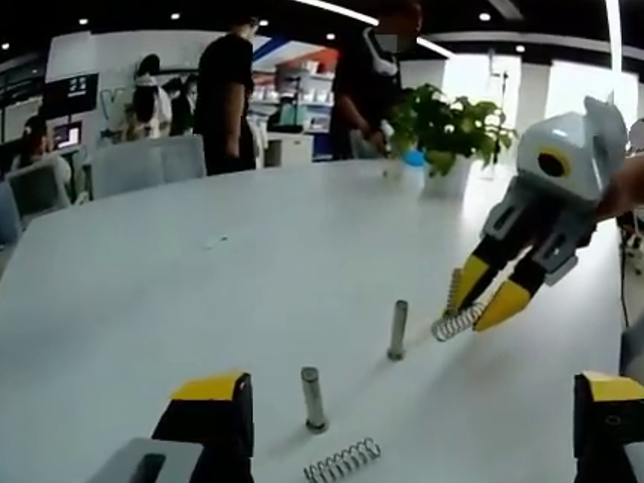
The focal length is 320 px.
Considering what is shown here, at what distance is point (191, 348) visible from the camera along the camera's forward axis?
28.3 cm

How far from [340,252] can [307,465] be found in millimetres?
353

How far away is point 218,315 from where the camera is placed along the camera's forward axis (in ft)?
1.104

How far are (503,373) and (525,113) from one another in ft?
13.155

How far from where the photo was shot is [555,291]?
361 millimetres

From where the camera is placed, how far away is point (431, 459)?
0.555 ft

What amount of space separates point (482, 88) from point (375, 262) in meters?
4.183

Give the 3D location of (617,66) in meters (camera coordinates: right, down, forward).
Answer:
(3.039, -1.980, 1.918)

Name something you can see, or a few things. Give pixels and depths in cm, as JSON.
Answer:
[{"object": "loose spring", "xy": [343, 461], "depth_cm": 17.5}]

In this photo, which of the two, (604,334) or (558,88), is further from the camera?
(558,88)

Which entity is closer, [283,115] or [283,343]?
[283,343]

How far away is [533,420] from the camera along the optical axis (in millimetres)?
180

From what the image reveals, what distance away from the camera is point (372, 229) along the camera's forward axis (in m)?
0.597

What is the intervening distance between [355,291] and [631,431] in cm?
34.8

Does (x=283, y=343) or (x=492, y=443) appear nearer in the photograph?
(x=492, y=443)

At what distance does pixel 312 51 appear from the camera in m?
4.515

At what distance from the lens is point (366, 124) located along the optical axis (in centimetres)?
143.4

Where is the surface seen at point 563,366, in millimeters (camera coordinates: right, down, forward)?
(226, 126, 226)
